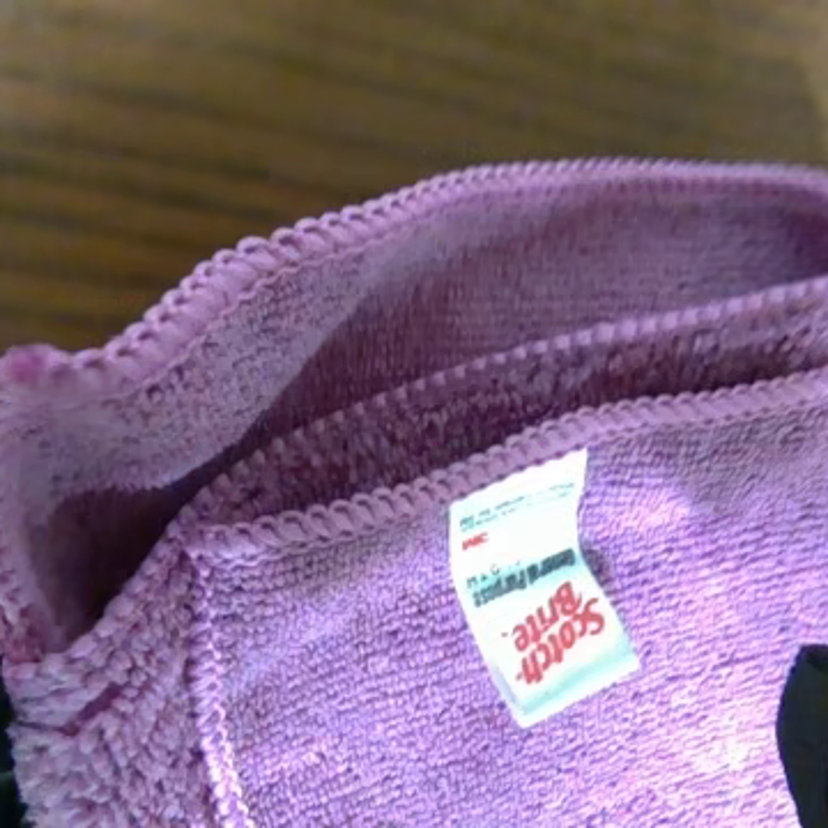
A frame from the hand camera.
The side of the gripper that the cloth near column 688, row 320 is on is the right.
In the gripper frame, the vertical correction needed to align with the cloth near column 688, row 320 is 37 millimeters up.
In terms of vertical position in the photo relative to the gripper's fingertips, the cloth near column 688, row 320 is further up.
